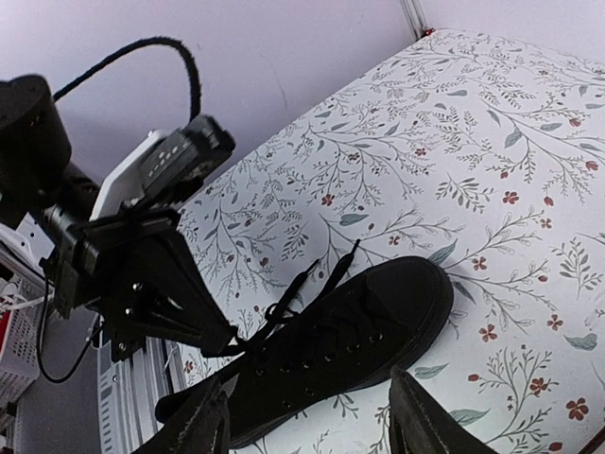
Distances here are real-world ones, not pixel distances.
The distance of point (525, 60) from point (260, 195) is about 0.467 meters.
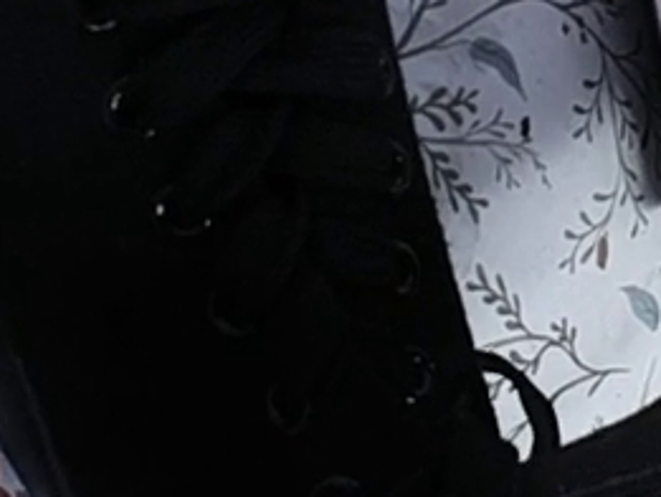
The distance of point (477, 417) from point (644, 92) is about 0.193 meters.
